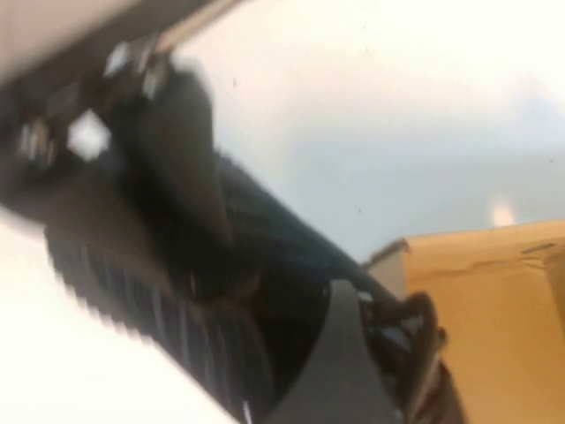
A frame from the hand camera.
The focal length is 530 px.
camera to the spot at 314,209 distance pls
Answer in inches.
Answer: 18.8 inches
What's the camera's distance to the box at 494,309? Answer in inches.
Answer: 19.0 inches
How far does the spot at 83,405 lie from the point of view of this shot? Answer in inches.
Answer: 15.2 inches
